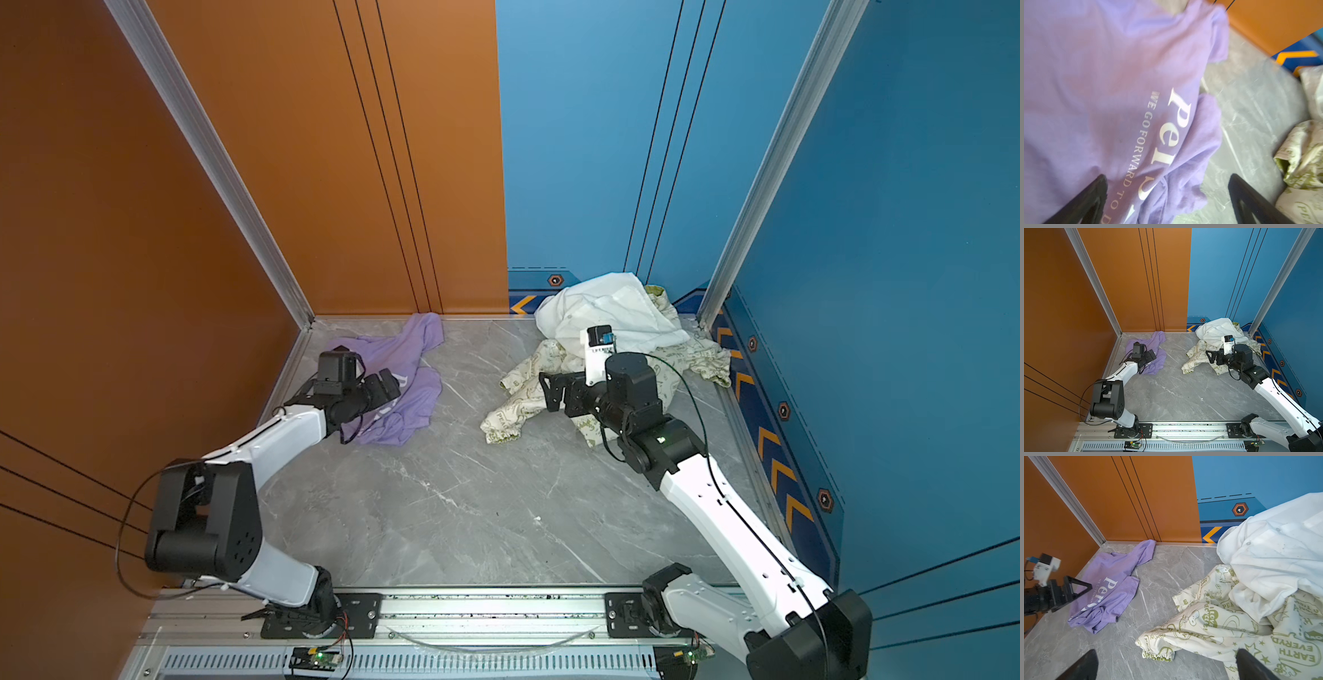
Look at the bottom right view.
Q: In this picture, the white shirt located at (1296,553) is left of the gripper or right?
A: right
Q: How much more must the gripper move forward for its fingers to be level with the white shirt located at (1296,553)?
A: 25.4 cm
